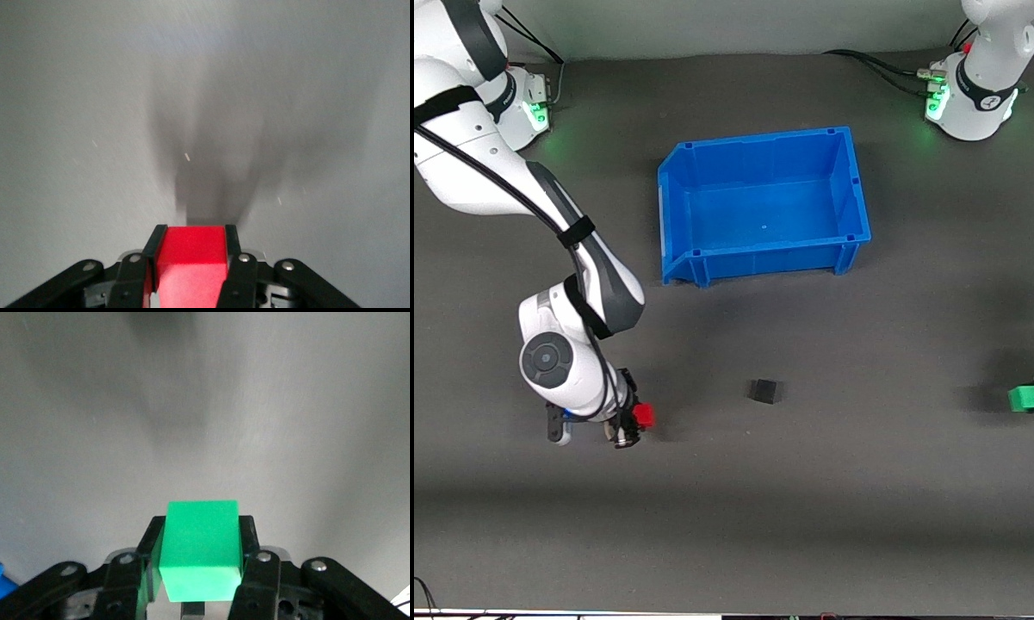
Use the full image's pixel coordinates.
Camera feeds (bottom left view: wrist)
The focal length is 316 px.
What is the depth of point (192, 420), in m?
0.246
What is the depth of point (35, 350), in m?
0.198
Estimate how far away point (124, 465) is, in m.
0.279
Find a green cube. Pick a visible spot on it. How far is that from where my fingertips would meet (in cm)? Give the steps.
Where the fingertips would meet: pixel (203, 547), depth ≈ 16.4 cm
Green cube: pixel (200, 547), depth ≈ 13.6 cm
Ahead = object depth - fingertip depth = 13.6 - 16.4 = -2.8 cm
Right of the fingertips ≈ 0.1 cm
Down from the fingertips ≈ -1.0 cm
Distance = √(ahead² + right² + down²) = √((-2.8)² + 0.1² + (-1.0)²) = 3.0 cm
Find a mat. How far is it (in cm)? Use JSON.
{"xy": [301, 392], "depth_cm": 23.1}
